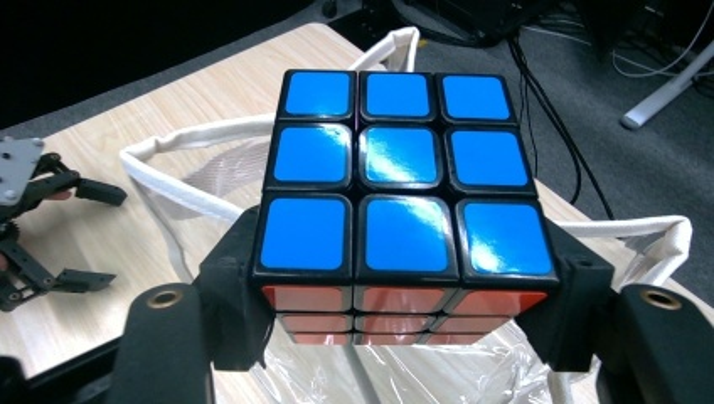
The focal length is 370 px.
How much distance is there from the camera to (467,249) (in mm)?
69

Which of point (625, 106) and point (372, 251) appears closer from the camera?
point (372, 251)

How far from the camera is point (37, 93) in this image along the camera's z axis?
1.250 m

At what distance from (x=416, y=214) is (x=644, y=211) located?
4.780ft

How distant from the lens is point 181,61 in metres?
1.485

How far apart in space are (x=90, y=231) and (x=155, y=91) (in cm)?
20.6

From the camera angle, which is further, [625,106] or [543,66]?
[543,66]

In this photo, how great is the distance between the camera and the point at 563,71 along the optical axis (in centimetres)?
156.3

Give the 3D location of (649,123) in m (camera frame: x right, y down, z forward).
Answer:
(1.149, -0.311, 1.417)

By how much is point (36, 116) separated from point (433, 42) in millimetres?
1575

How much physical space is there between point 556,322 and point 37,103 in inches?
67.14

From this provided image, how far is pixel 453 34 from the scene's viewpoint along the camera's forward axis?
166.1 centimetres

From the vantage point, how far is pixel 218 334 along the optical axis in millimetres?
69

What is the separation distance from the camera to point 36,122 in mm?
1331

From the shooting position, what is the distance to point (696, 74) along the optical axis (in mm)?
1461

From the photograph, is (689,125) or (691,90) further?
(691,90)

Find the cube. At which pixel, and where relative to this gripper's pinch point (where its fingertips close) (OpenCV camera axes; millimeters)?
(399, 201), offset (0, -9, -38)

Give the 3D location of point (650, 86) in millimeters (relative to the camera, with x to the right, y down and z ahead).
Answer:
(1255, -495, 1540)
